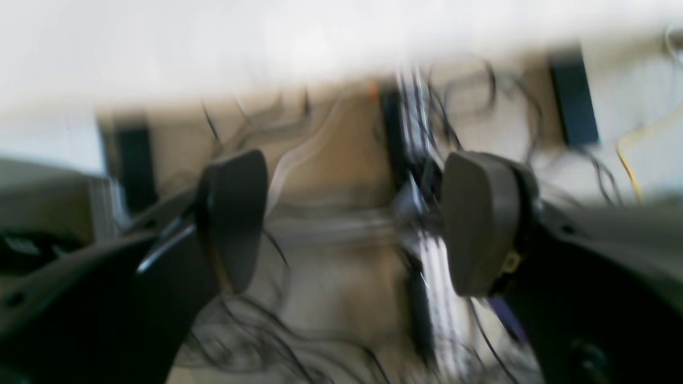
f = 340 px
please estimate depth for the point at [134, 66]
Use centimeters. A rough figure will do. about 15 centimeters
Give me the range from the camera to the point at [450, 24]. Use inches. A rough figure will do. about 6 inches
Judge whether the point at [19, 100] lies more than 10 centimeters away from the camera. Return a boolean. true
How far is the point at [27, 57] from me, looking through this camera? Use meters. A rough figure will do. about 0.16 meters
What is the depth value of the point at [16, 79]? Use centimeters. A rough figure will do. about 16 centimeters
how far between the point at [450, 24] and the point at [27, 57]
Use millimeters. about 187 millimeters
